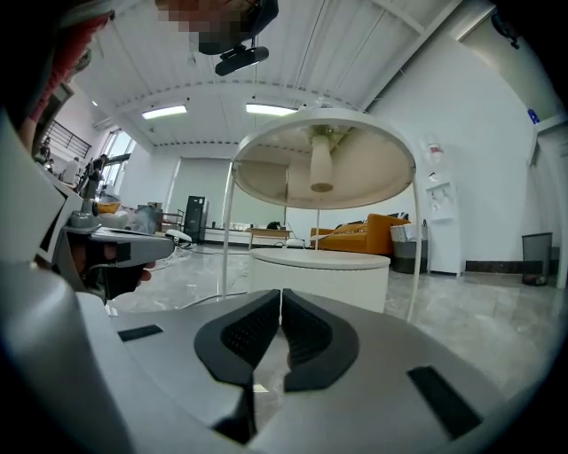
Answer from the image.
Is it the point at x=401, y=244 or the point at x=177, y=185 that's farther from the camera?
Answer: Looks like the point at x=177, y=185.
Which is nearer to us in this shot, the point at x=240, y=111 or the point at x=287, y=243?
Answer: The point at x=287, y=243 is closest.
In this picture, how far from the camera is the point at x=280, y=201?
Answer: About 0.63 m from the camera.
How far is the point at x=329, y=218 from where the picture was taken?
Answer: I'd say 3.07 m.
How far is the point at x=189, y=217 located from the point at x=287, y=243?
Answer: It comes to 2.14 m.
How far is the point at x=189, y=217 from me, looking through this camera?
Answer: 2.43 m from the camera.
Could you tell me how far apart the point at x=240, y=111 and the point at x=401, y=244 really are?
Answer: About 3.41 m, straight-line.
